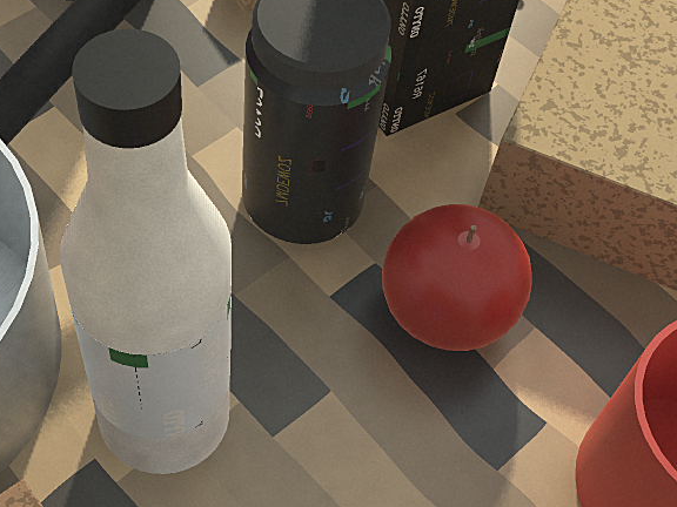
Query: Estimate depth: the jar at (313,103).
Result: 45.3 cm.
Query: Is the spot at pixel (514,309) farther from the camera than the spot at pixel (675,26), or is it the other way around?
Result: The spot at pixel (675,26).
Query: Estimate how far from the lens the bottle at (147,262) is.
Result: 34.6 cm.
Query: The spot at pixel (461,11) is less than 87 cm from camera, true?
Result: Yes.
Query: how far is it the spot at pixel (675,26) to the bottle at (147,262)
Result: 34.3 cm.
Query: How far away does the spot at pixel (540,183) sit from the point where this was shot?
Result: 53.2 cm.
